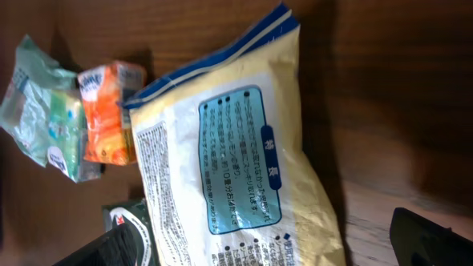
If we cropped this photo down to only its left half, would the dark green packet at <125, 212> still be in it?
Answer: yes
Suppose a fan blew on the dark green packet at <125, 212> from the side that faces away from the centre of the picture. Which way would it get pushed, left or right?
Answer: right
